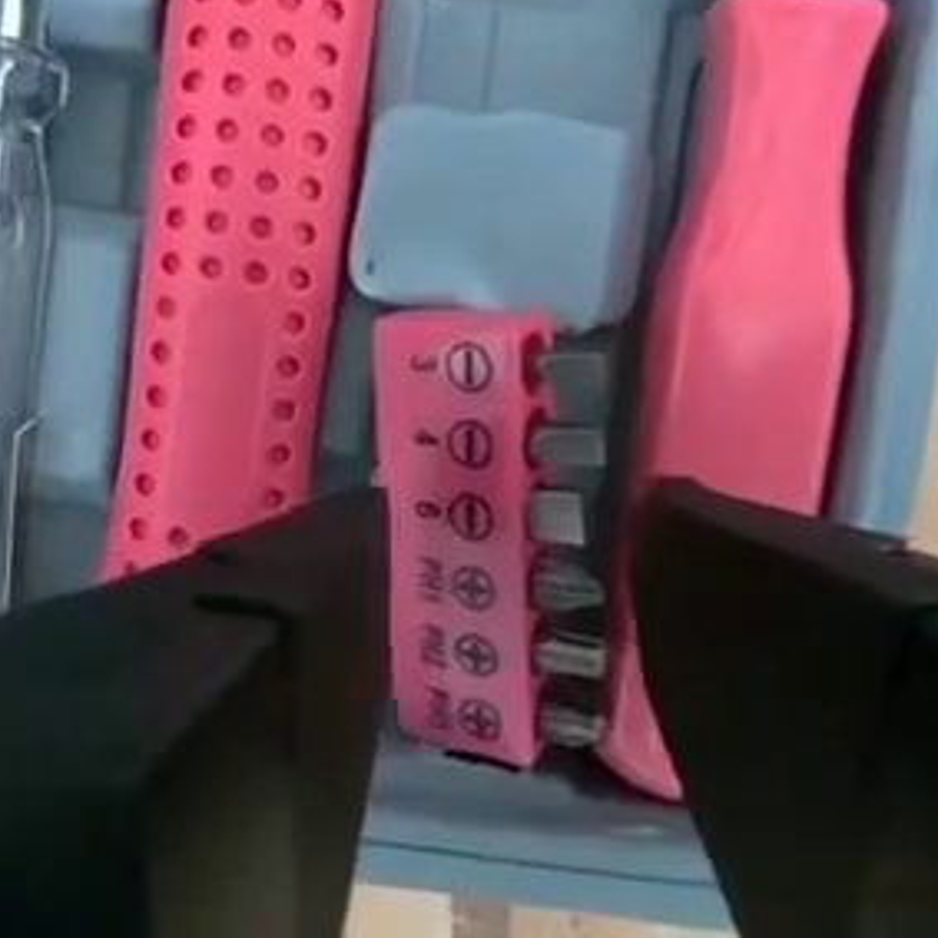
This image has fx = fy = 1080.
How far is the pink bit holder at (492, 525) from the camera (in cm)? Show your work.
True size ≈ 4.4 cm
Edge pixels: (452, 749), (463, 308)
Apparent size = sqrt((463 - 452)^2 + (749 - 308)^2) = 441 px
Depth = focal length * true size / apparent size = 1080 * 4.4 / 441 = 10.8 cm
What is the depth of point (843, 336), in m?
0.107
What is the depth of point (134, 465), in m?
0.110
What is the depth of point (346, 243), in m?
0.113
